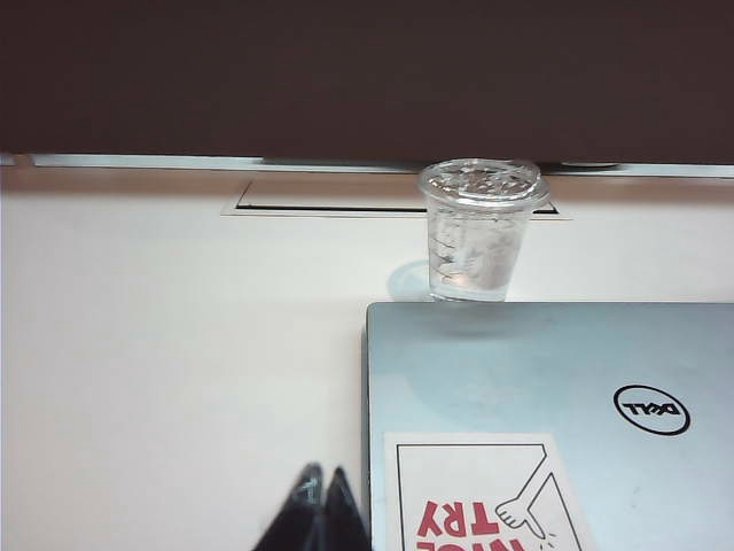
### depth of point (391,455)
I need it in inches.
Around 10.8 inches

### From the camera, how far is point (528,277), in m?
Around 0.475 metres

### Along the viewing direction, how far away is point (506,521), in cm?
Around 24.2 centimetres

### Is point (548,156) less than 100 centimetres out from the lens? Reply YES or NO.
YES

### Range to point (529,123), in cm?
Around 68.4 centimetres

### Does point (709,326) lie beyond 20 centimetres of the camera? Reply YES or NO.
YES

